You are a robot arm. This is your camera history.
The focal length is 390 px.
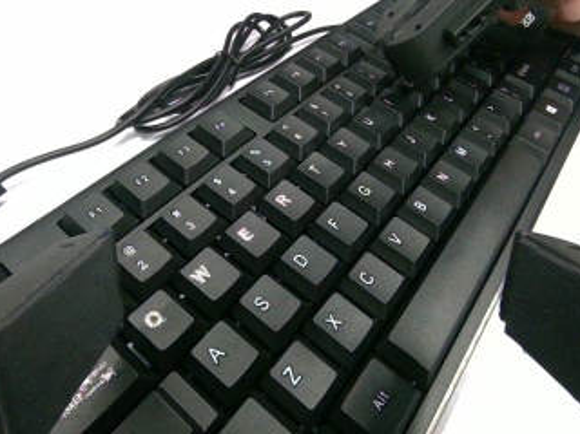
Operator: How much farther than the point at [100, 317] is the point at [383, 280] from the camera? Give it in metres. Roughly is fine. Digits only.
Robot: 0.05
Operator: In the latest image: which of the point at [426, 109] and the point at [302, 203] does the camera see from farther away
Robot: point at [426, 109]
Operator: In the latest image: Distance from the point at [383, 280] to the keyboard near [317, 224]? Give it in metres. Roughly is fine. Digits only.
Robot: 0.03
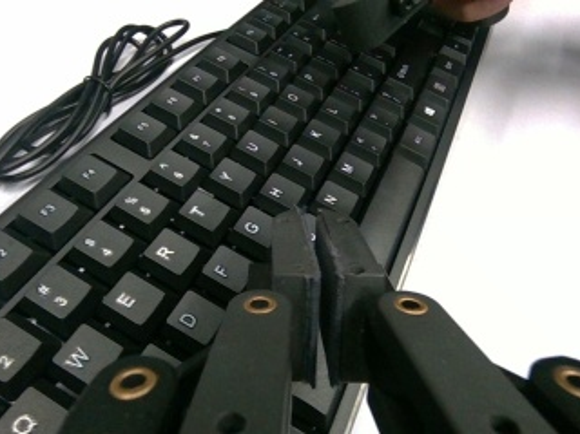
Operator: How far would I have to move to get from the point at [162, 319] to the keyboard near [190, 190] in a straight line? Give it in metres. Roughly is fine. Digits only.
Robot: 0.05
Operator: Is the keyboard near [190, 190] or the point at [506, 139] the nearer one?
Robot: keyboard near [190, 190]
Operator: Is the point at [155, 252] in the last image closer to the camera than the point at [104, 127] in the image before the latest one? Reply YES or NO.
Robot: YES
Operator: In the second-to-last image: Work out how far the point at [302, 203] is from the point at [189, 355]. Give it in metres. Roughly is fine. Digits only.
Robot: 0.06
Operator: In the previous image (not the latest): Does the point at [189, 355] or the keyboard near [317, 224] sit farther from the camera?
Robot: keyboard near [317, 224]
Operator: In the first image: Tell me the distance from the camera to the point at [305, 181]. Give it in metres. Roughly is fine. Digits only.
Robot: 0.14
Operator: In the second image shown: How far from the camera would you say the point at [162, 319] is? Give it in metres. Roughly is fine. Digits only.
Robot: 0.12
